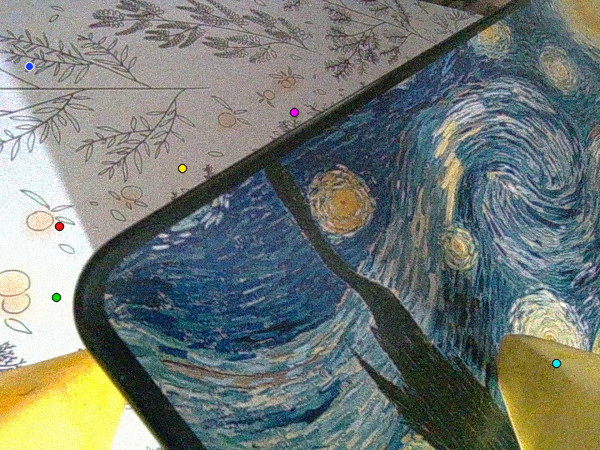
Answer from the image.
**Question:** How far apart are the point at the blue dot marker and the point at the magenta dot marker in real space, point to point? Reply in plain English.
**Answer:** That's roughly 4.6 in.

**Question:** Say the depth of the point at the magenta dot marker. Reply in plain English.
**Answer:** It's about 7.5 in away.

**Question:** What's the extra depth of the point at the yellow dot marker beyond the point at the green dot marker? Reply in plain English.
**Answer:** Approximately 1.1 in.

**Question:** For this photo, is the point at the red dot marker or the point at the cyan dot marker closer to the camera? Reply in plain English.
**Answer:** That's the point at the cyan dot marker.

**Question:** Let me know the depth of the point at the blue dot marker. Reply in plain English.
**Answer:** That's 5.9 in.

